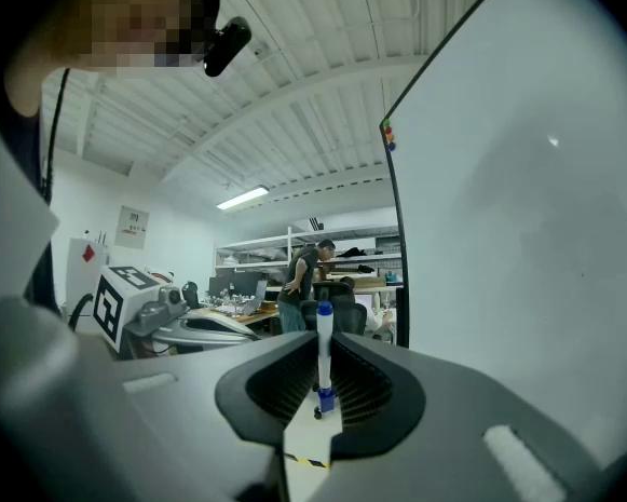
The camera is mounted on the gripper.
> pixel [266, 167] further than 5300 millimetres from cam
No
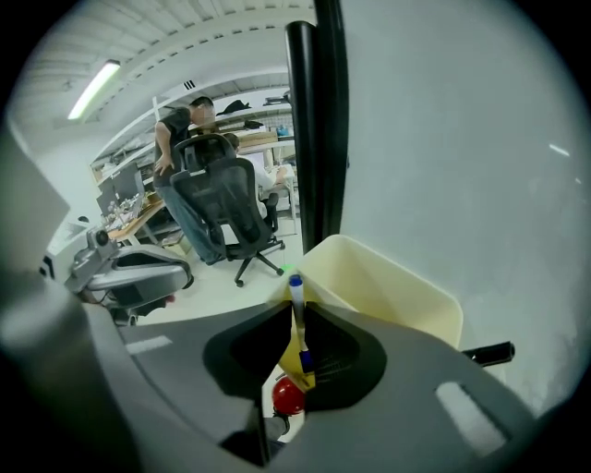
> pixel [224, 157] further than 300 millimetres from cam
Yes
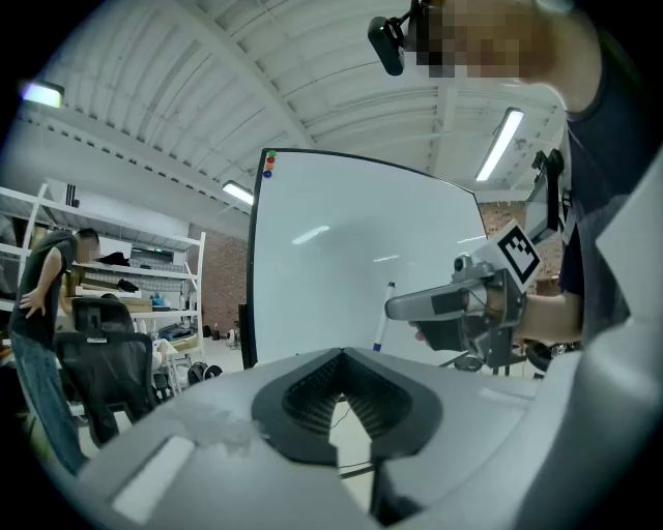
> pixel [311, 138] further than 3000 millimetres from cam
No
